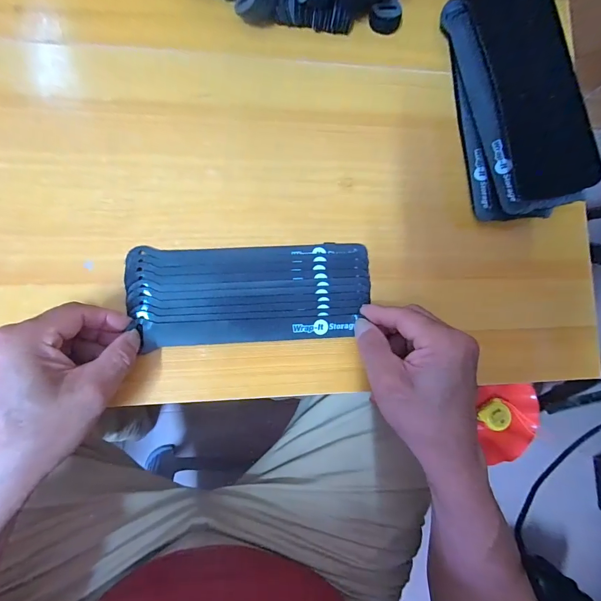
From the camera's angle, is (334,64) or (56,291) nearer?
(56,291)

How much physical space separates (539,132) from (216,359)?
34.0 cm

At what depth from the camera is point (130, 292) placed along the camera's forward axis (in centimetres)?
27.3

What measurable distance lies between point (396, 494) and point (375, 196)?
0.962 feet

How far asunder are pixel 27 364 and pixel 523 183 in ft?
1.314

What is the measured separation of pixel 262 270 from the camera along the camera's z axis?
0.299 metres

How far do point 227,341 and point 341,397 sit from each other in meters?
0.156

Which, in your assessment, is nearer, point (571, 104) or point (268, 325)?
point (268, 325)

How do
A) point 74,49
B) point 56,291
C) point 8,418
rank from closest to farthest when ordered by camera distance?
point 8,418 < point 56,291 < point 74,49

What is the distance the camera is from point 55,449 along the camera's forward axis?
0.196 meters

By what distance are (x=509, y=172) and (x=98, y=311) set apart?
1.181 ft

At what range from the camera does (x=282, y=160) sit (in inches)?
12.65

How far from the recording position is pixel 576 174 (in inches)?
12.34

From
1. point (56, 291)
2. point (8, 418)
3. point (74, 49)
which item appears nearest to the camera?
point (8, 418)

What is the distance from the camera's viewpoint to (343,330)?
0.303 meters

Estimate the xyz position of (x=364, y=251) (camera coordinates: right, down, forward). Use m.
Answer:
(0.056, -0.043, 0.321)

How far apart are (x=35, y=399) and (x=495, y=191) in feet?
1.282

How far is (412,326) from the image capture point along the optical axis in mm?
259

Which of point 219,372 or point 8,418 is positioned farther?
point 219,372

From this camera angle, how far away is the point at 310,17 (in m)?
0.326

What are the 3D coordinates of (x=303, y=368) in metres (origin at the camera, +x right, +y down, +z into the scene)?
(0.001, 0.059, 0.296)

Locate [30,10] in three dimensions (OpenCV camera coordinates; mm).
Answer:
(-228, -243, 303)

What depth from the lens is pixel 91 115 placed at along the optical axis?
298 millimetres
